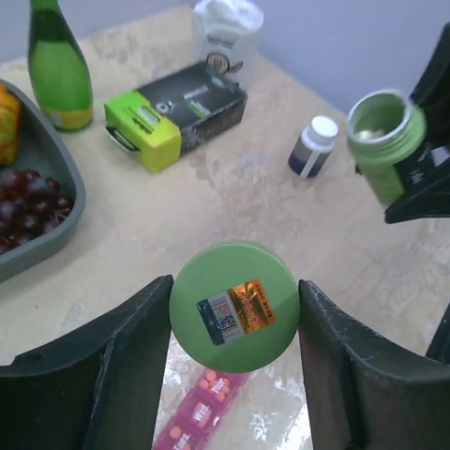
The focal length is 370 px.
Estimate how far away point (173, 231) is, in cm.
45.2
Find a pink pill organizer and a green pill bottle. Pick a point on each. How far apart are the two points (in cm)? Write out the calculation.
Pink pill organizer: at (189, 428), depth ≈ 32.8 cm
Green pill bottle: at (390, 150), depth ≈ 22.5 cm
Offset in the image plane ≈ 27.1 cm
Depth offset = 32.8 - 22.5 = 10.3 cm
Straight-line distance = √(offset in the image plane² + depth offset²) = √(27.1² + 10.3²) = 29.0 cm
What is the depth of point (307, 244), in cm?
49.3
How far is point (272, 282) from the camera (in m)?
0.133
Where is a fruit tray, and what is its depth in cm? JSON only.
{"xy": [44, 154], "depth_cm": 43.9}
